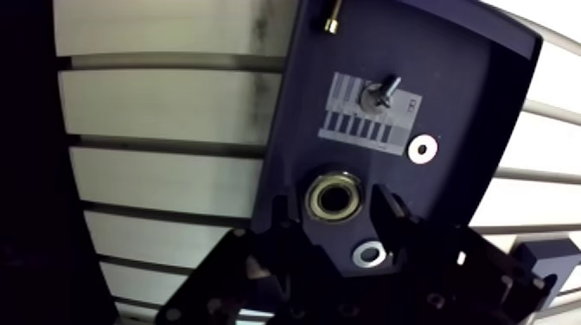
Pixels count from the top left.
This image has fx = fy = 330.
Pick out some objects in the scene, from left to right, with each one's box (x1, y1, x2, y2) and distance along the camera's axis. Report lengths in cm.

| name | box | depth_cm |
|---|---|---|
| dark blue tray | [252, 0, 542, 276] | 15.5 |
| brass screw | [324, 0, 342, 35] | 14.0 |
| metal washer | [359, 84, 388, 116] | 16.4 |
| metal bolt | [377, 75, 402, 107] | 15.6 |
| metal washer | [408, 134, 438, 164] | 17.3 |

